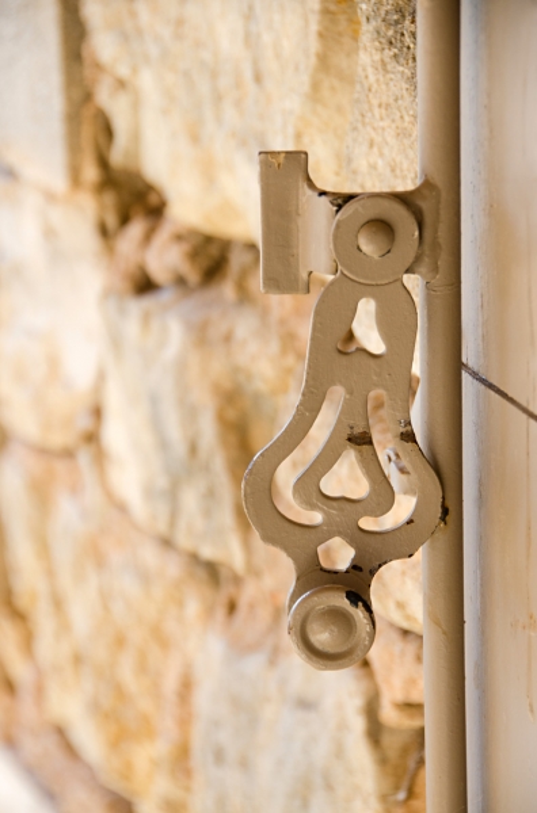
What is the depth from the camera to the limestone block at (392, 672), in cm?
99.9
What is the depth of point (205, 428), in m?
1.226
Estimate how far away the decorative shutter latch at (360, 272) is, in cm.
83.4
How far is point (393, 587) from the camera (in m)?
0.965
